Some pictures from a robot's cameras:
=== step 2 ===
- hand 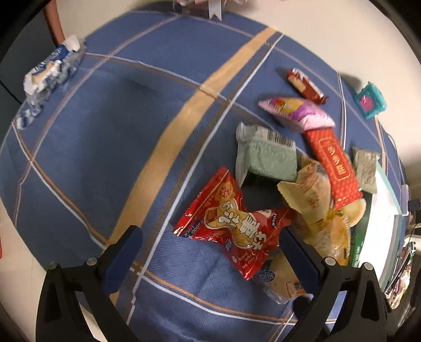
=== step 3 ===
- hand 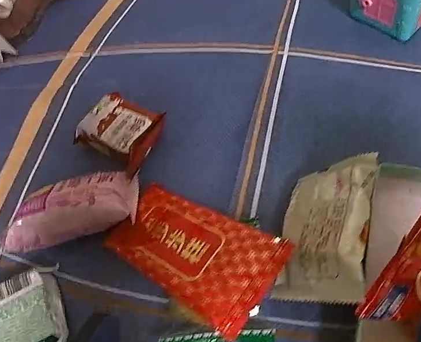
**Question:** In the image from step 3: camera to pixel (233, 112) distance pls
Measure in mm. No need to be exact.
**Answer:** 281

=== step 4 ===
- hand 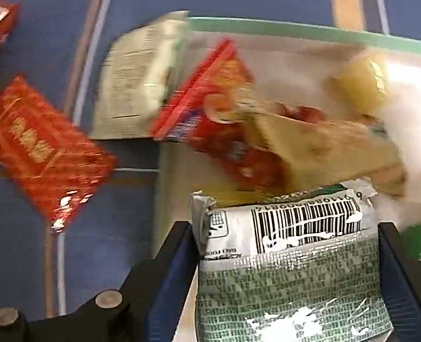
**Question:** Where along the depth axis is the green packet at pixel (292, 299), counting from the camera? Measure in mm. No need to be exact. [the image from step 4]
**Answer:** 99

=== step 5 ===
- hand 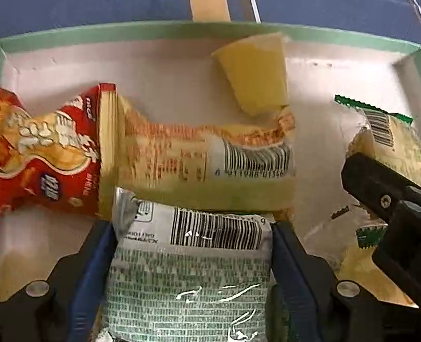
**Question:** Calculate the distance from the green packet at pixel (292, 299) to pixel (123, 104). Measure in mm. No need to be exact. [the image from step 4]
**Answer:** 164

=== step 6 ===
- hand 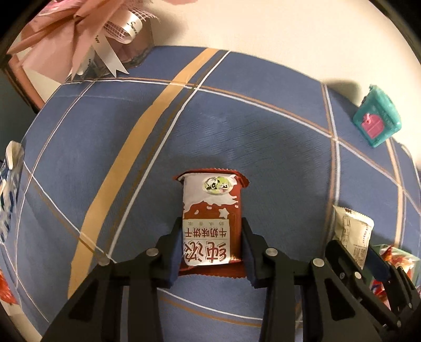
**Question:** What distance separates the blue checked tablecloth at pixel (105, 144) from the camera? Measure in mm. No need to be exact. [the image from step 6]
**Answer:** 166

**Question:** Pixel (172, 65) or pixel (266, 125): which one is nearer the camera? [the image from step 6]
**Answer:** pixel (266, 125)

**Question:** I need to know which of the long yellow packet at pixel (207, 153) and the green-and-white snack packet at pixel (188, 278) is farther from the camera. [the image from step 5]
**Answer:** long yellow packet

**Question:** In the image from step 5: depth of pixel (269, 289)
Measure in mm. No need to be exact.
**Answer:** 108

